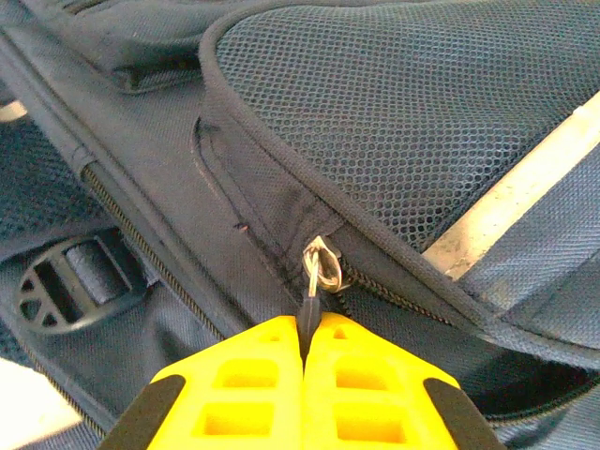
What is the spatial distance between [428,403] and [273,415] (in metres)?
0.024

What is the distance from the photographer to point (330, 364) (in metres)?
0.069

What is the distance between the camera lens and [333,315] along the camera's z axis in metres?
0.088

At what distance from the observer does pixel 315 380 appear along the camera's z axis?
63mm

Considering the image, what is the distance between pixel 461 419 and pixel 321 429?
0.021m

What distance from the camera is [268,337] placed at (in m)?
0.080

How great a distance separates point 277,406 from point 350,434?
13 millimetres

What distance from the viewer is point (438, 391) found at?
0.060 metres

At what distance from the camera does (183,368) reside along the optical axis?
67 millimetres

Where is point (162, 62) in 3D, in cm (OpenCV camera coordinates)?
(-5.6, -6.6, 14.9)

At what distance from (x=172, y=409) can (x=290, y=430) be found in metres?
0.018

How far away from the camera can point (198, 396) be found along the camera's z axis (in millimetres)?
59

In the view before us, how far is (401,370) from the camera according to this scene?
0.066m

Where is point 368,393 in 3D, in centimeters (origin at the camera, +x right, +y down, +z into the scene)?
(1.1, 2.8, 6.0)

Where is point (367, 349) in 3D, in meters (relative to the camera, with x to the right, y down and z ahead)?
(0.014, 0.025, 0.073)

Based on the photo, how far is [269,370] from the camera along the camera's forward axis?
0.069 metres

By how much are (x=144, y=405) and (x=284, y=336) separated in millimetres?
32
